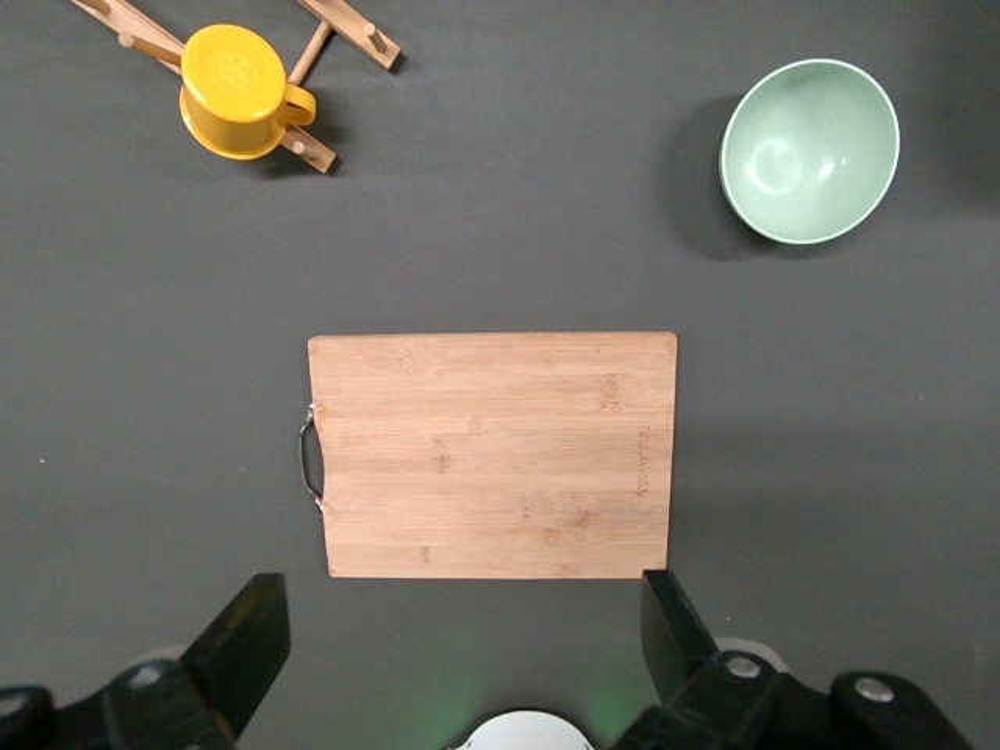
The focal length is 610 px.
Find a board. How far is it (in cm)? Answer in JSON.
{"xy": [488, 453], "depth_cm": 56.5}
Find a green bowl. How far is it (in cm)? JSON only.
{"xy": [810, 141], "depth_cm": 49.6}
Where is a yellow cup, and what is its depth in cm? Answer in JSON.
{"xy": [241, 105], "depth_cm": 41.6}
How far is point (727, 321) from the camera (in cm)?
54.3
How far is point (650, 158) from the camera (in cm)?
51.6
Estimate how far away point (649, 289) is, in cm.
54.0
